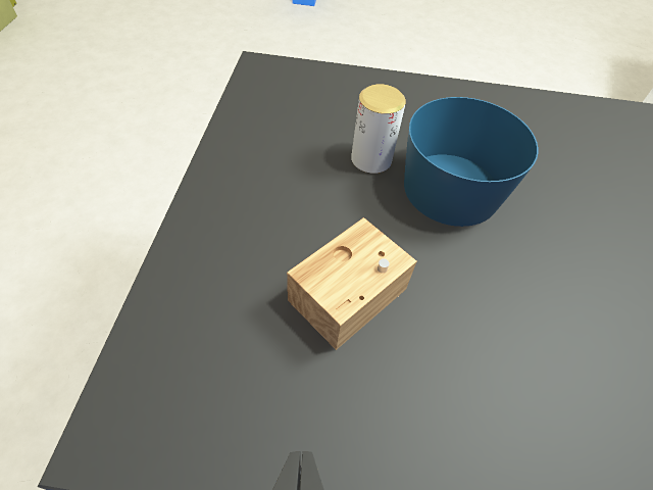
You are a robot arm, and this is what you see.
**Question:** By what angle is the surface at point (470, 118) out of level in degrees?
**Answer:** 83

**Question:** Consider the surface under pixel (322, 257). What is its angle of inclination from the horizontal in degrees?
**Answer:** 0

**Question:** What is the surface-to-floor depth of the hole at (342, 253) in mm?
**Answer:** 8

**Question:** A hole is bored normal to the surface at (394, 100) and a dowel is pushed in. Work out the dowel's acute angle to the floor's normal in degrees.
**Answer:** 0

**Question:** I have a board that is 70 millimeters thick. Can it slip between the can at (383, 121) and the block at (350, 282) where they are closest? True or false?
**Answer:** True

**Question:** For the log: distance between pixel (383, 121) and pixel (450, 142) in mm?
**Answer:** 155

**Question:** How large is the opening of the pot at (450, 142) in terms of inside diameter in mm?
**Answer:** 173

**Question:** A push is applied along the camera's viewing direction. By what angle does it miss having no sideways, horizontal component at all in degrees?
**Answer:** 37

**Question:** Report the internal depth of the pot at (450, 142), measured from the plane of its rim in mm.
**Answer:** 100

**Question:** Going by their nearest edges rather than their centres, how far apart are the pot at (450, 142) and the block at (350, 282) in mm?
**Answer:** 108

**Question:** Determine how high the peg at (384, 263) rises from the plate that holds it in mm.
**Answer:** 12

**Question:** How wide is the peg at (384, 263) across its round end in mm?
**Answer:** 12

